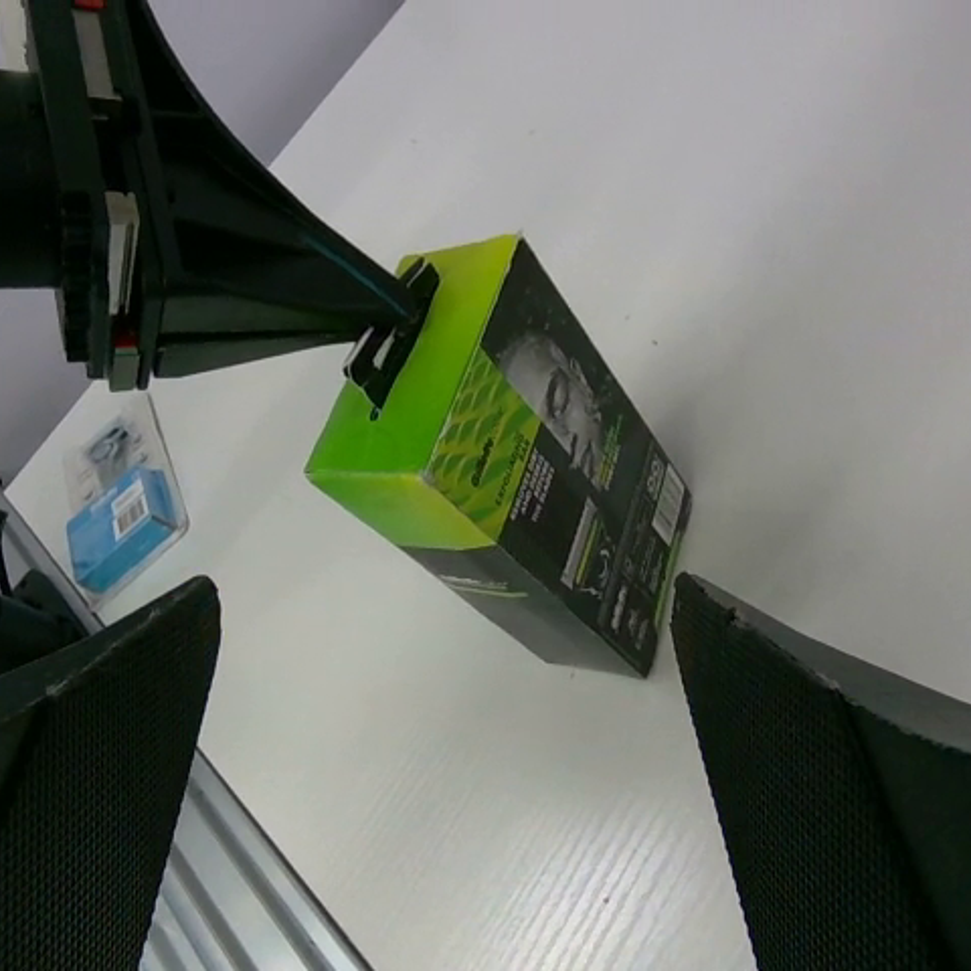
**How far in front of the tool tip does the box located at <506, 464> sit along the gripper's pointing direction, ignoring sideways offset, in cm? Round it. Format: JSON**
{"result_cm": 9}

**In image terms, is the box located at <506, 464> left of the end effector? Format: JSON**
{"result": false}

